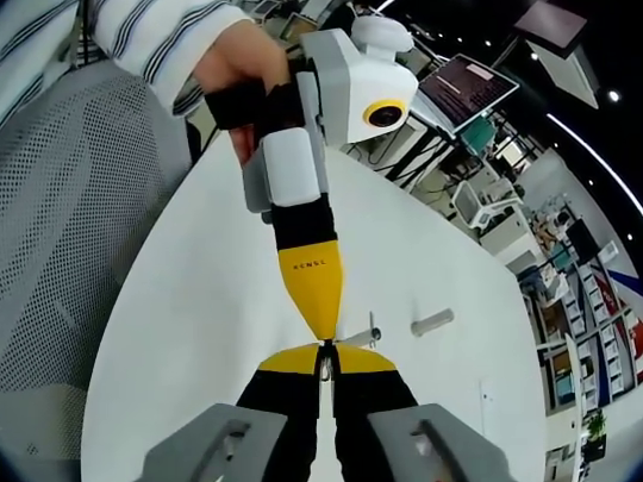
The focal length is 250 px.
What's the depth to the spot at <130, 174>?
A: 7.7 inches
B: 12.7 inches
A
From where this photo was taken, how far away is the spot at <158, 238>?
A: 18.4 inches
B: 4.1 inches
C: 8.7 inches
C
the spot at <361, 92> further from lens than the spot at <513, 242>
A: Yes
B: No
B
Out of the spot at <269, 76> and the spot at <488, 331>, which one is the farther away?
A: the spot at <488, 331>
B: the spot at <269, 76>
A
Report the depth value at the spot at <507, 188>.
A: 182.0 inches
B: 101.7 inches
B
